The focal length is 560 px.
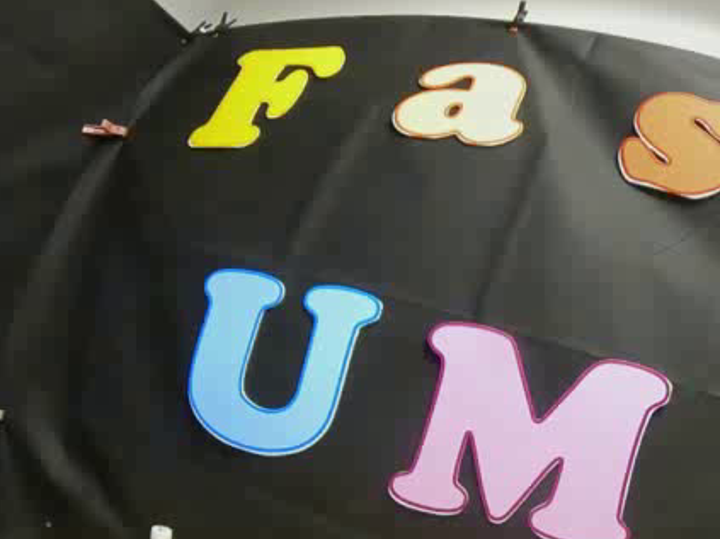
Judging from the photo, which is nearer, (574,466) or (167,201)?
(574,466)

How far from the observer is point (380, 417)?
30.87 inches

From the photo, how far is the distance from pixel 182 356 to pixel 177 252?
232 millimetres

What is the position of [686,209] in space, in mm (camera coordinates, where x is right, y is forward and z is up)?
(478, 752, 132)

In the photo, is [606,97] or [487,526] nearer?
[487,526]

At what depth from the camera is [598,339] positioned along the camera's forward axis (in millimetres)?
720

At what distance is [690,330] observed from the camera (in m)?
0.679

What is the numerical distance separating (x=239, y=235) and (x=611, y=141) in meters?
0.654

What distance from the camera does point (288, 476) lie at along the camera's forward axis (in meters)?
0.806

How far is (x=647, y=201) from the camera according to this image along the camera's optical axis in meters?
0.778

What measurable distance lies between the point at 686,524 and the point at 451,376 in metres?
0.413

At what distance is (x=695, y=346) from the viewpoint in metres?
0.668

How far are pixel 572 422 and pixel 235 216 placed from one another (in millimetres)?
718

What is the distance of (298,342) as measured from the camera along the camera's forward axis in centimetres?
88.0

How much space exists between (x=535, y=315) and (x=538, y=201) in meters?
0.212

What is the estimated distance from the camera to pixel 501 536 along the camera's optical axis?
0.656 m

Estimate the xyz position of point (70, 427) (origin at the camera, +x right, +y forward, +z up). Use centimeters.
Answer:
(-63.7, 103.2, -30.6)

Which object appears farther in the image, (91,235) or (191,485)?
(91,235)

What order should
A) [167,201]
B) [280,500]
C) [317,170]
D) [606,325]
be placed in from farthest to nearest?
[167,201] → [317,170] → [280,500] → [606,325]

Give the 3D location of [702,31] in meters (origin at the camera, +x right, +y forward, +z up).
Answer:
(0.613, 0.921, 0.637)

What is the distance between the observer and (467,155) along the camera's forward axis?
910mm

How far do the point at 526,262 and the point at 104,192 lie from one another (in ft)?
3.240

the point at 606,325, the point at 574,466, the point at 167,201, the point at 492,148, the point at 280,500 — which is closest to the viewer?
the point at 574,466
